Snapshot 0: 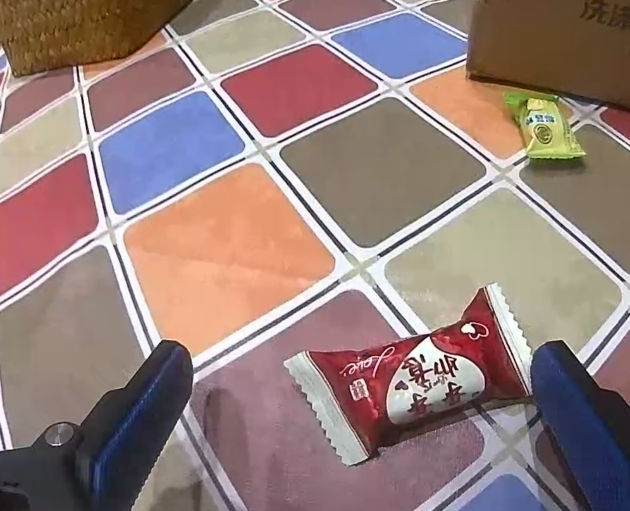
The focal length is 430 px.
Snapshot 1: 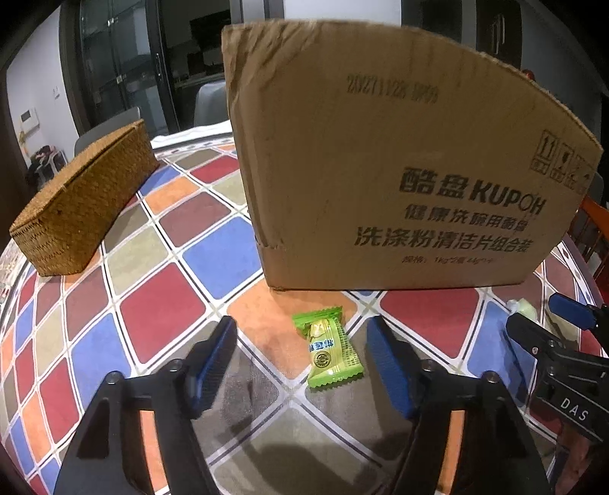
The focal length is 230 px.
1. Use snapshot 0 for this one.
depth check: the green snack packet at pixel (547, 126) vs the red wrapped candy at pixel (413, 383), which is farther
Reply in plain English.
The green snack packet sits farther back.
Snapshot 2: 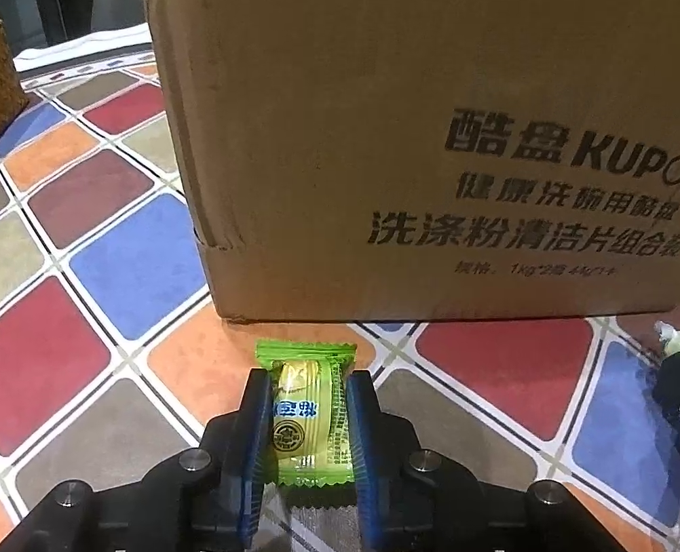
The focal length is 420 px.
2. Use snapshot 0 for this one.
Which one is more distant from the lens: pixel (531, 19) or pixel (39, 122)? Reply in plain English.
Pixel (39, 122) is farther.
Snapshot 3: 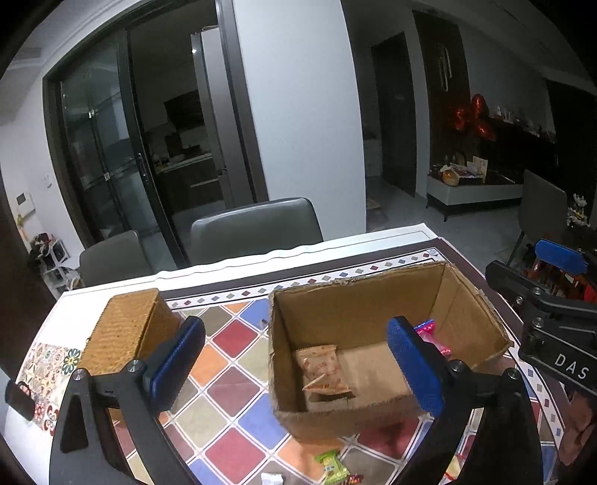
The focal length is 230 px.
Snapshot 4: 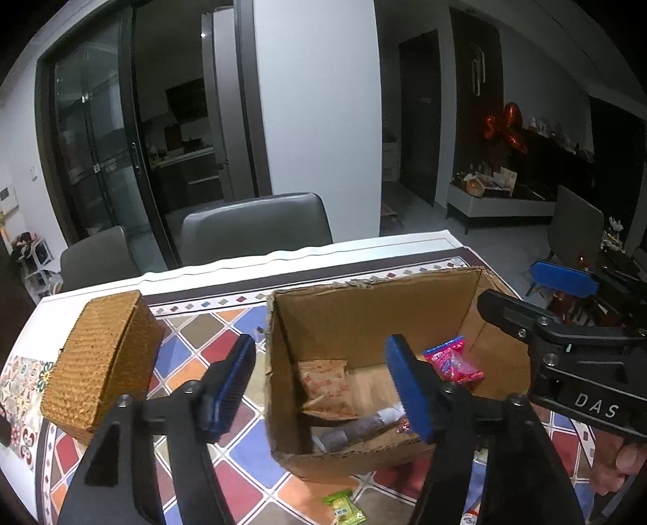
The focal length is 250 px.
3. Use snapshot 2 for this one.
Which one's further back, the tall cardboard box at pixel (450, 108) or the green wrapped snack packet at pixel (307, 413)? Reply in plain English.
the green wrapped snack packet
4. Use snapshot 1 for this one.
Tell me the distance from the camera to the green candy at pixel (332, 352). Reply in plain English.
118 mm.
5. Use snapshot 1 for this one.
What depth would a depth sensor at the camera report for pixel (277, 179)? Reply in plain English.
Close to 90 mm.
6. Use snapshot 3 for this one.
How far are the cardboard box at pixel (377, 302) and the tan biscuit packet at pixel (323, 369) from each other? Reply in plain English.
Around 111 mm.
